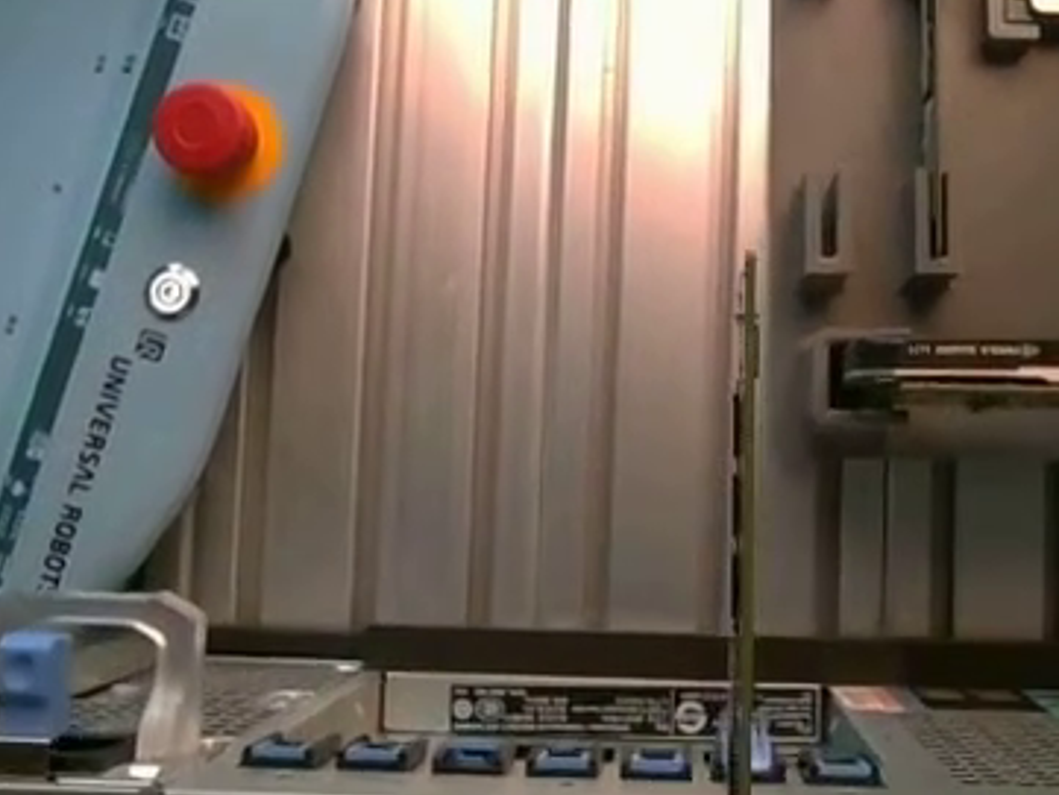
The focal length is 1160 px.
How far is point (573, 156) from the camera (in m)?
0.407
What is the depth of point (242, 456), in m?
0.397
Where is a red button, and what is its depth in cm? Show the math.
Pixel: (206, 136)
Opposite edges: (154, 132), (256, 132)
Span in the image = 256 − 154 = 102 px
Actual span ≈ 3.0 cm
Distance = focal length × actual span ÷ span in the image = 1160 × 3.0 ÷ 102 = 34.1 cm
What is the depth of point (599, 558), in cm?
39.6
